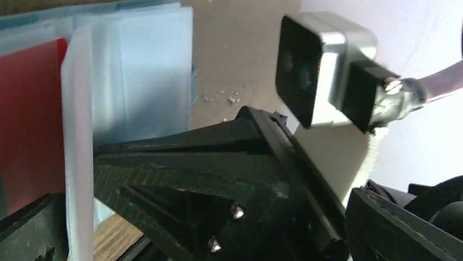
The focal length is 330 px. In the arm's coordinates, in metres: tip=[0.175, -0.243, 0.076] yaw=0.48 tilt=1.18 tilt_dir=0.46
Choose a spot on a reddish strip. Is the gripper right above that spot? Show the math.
Reddish strip: pixel (21, 80)
Going straight down, the gripper lands at: (86, 173)
Error right in the image ≈ -0.004 m
Error up in the image ≈ 0.034 m
Image right, in the arm's axes = (cos(yaw), sin(yaw)) = (cos(0.48), sin(0.48)) = (0.887, 0.462)
Image up, in the arm's axes = (-sin(yaw), cos(yaw)) = (-0.462, 0.887)
Move = error right × image right + error up × image up = -0.004 × (0.887, 0.462) + 0.034 × (-0.462, 0.887) = (-0.019, 0.028) m
Target = tip + move = (0.175, -0.243) + (-0.019, 0.028) = (0.156, -0.215) m
Distance to move = √((-0.019)² + 0.028²) = 0.034 m
Lined up (within 0.02 m)? 0.034 ≥ 0.02, so no
